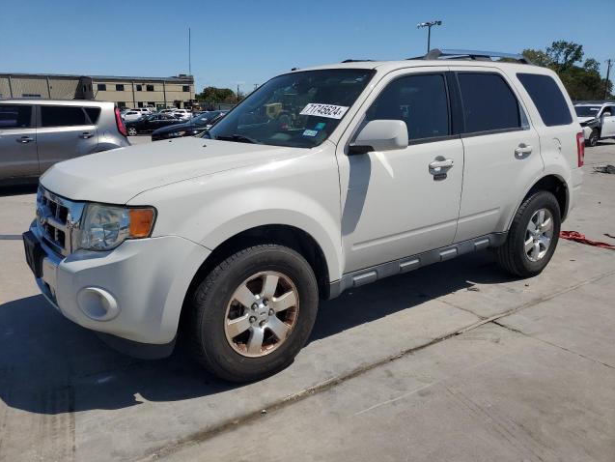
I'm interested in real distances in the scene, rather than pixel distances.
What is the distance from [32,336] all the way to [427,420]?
108 inches

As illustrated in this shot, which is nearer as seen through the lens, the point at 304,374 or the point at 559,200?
the point at 304,374

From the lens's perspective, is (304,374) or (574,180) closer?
(304,374)

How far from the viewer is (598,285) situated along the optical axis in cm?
475

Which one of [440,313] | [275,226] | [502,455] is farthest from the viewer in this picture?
[440,313]

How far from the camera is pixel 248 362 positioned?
3.01 meters

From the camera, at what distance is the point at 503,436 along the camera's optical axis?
2.61m

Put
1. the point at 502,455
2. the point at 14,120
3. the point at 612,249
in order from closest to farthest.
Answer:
the point at 502,455
the point at 612,249
the point at 14,120

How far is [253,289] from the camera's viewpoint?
3.02 metres

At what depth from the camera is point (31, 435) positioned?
8.61 ft

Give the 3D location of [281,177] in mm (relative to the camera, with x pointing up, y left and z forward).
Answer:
(307, 149, 3017)

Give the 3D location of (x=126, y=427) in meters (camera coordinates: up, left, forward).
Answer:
(-1.00, 0.92, 2.69)

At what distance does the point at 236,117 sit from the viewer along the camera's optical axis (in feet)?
13.5

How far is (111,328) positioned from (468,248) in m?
2.80

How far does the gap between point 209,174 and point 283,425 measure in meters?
1.37

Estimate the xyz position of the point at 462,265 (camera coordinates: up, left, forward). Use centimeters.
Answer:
(-35, -160, 541)

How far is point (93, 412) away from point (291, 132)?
6.71ft

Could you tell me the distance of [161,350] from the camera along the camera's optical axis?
2.78 metres

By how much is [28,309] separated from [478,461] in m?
3.48

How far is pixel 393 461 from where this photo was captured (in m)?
2.43

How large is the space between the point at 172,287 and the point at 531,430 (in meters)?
1.95

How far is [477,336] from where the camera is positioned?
3.71 meters

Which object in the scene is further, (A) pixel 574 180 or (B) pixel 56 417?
(A) pixel 574 180
